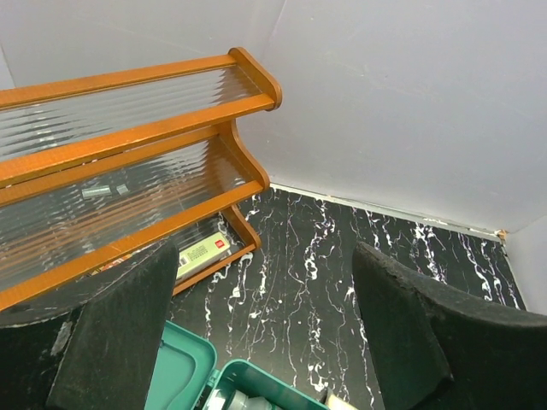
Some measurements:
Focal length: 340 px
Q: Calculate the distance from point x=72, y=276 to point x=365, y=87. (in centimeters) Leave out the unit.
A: 52.7
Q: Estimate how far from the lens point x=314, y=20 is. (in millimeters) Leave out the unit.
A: 499
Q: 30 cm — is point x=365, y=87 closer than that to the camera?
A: no
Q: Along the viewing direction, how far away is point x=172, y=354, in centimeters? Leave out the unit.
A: 41.7
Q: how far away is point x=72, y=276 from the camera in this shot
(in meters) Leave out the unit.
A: 0.367
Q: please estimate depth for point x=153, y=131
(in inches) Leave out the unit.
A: 13.3
